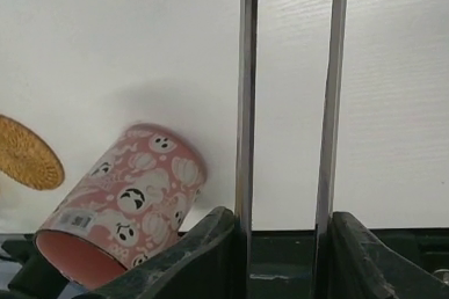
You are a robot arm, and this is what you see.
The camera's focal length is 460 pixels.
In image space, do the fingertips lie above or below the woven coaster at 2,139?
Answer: below
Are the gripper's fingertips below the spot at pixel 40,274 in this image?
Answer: no
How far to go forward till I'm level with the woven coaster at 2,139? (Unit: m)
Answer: 0.231 meters
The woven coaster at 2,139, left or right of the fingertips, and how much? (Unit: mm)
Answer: 292 millimeters left
